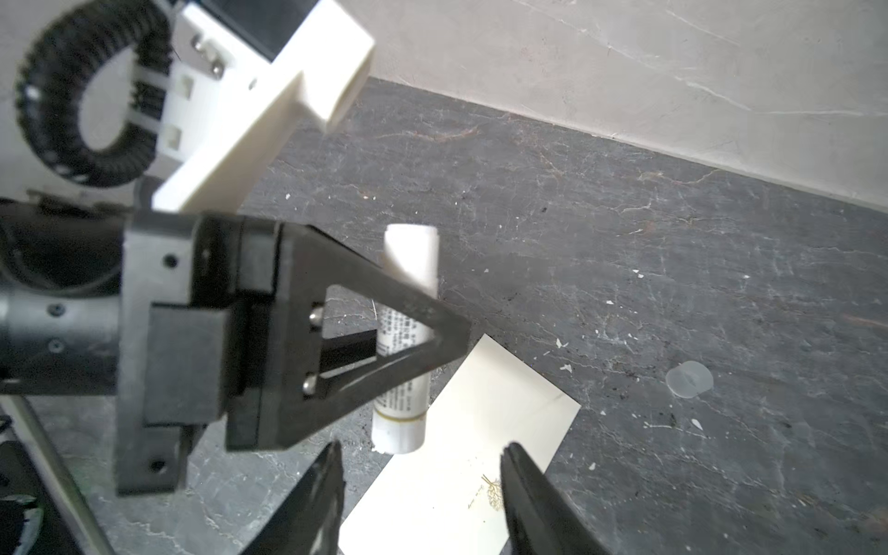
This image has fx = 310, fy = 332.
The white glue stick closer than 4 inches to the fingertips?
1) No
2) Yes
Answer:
2
